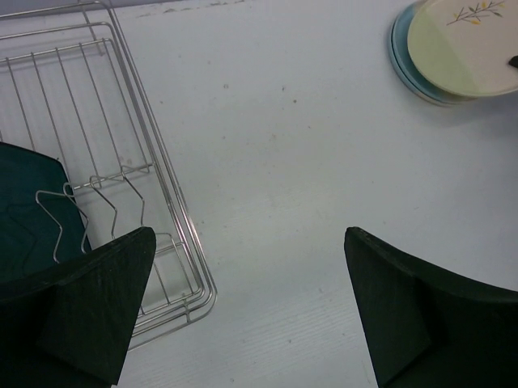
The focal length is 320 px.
Tell me whether the rack at (154, 153) sits left of the fingers. Return a boolean. true
Distance the end effector must still advance to draw level with the teal plate at (24, 202)? I need it in centimetres. Answer in a sentence. The teal plate at (24, 202) lies ahead of the gripper tips, along the gripper axis, by 11.6 cm.
Estimate the left/right move needed to align the gripper with the teal plate at (24, 202). I need it in centimetres. Answer in a sentence. The left-right offset of the teal plate at (24, 202) with respect to the end effector is 23.5 cm left.
gripper pushed 10 cm where it points... still short of the rack at (154, 153)? Return a boolean. true
